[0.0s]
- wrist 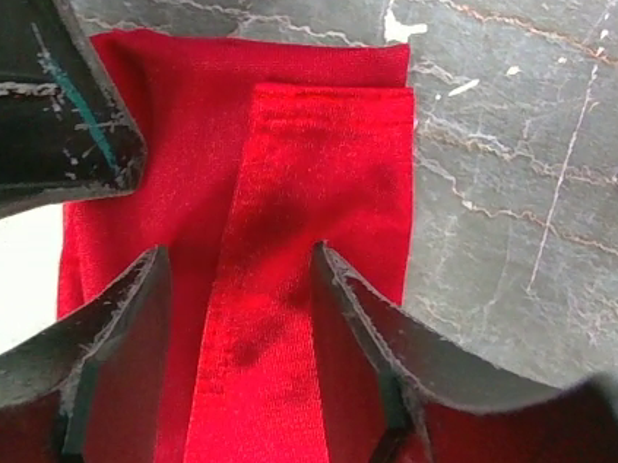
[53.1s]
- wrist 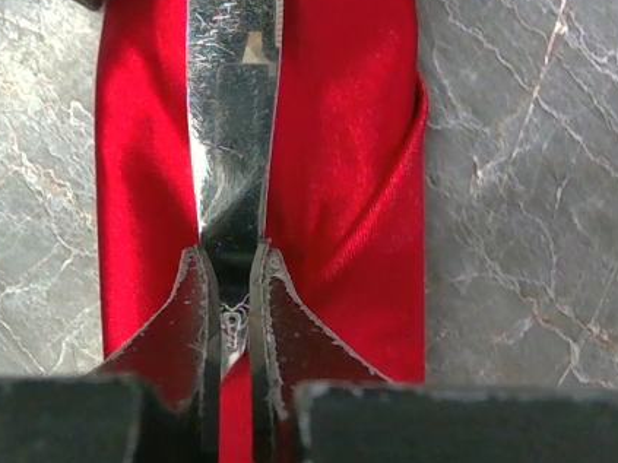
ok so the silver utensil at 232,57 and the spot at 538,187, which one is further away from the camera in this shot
the spot at 538,187
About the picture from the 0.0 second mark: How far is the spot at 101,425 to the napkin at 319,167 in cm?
10.0 centimeters
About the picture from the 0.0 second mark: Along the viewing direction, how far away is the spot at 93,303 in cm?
10.5 centimeters
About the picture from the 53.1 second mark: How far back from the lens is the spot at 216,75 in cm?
12.9 centimeters
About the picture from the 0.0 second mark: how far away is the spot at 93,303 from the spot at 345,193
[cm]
7.9 centimeters
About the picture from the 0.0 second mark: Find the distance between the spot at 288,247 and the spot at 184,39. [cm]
6.1 centimeters
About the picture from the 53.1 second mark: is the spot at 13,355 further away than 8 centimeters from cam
yes
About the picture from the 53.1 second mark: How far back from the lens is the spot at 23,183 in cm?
17.3 centimeters
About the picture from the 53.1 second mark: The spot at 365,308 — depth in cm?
17.2 centimeters
